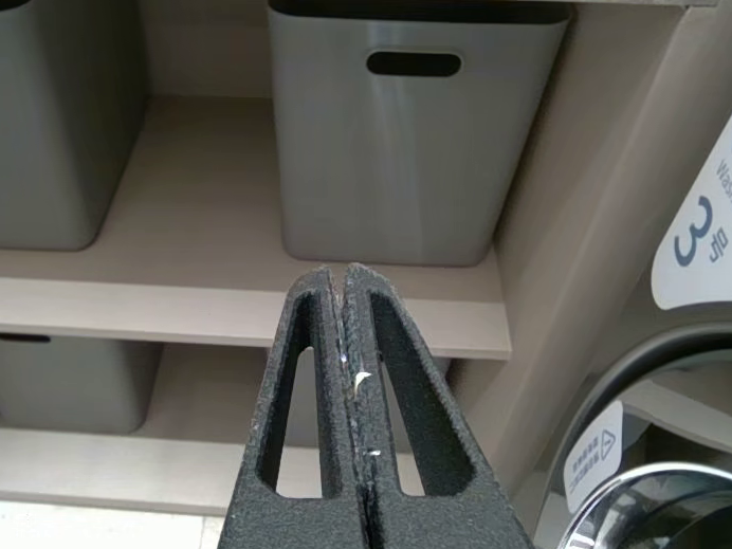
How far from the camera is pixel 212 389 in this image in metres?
1.129

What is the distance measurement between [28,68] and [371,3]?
0.309 metres

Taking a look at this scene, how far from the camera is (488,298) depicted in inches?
30.80

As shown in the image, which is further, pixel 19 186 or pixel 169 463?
pixel 169 463

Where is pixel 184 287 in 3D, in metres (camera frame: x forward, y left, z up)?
(0.750, 0.204, -0.014)

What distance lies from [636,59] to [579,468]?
0.962ft

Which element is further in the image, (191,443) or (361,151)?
(191,443)

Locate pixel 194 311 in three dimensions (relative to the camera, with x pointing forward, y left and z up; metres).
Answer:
(0.730, 0.188, -0.041)

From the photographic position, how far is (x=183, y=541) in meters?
0.977

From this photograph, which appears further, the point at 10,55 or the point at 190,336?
the point at 190,336

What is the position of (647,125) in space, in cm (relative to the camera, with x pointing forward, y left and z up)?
(48.1, -18.3, 9.7)

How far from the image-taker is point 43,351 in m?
0.874

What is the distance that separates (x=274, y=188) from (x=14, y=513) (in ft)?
2.090

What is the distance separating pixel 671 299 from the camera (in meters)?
0.427

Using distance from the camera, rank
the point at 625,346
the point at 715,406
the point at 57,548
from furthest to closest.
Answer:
1. the point at 57,548
2. the point at 625,346
3. the point at 715,406

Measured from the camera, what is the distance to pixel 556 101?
63.5 cm

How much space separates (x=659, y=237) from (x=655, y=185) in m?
0.050

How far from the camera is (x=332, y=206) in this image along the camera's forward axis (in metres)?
0.728

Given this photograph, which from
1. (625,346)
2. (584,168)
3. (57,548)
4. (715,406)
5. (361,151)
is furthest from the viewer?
(57,548)

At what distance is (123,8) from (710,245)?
2.324 ft

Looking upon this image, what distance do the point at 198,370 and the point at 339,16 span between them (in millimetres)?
736

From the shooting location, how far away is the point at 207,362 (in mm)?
1161

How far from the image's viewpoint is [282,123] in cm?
65.4
